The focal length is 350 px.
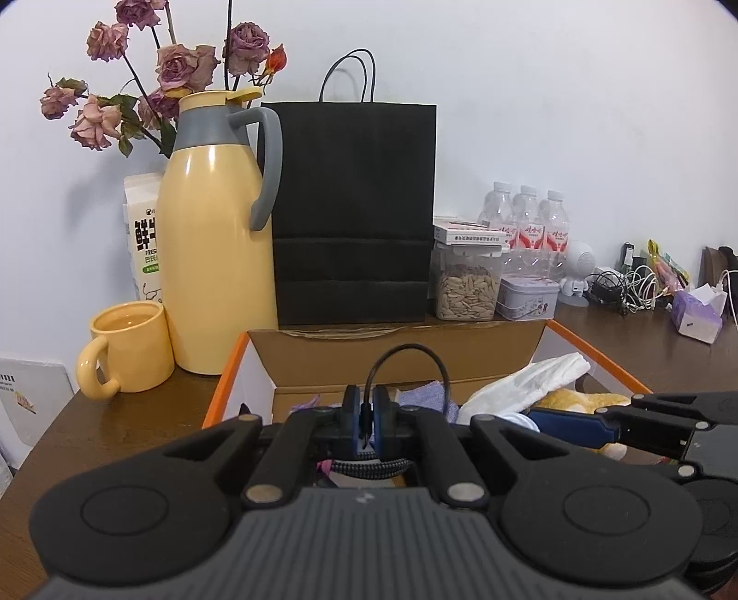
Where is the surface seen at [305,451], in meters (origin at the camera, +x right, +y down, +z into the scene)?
(-0.014, 0.033, 0.074)

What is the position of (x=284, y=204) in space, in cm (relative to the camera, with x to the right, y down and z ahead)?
(-11.5, -14.5, 45.7)

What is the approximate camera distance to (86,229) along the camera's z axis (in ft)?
1.648

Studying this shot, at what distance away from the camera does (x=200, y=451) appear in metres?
0.074

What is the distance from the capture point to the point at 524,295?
519 millimetres

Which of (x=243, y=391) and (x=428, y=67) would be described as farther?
(x=428, y=67)

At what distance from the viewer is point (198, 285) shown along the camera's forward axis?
324 millimetres

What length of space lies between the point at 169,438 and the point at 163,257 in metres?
0.188

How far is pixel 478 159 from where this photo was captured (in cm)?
56.6

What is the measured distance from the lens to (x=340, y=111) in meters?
0.423

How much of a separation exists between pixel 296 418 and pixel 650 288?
33.81 inches

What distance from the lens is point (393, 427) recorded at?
96mm

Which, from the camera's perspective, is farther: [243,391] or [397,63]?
[397,63]

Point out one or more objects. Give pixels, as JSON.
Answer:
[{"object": "thin black cable", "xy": [407, 346]}]

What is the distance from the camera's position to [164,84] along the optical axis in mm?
283

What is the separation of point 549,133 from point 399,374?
1.891 feet

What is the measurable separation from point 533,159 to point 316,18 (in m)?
0.486

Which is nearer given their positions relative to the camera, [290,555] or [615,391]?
[290,555]
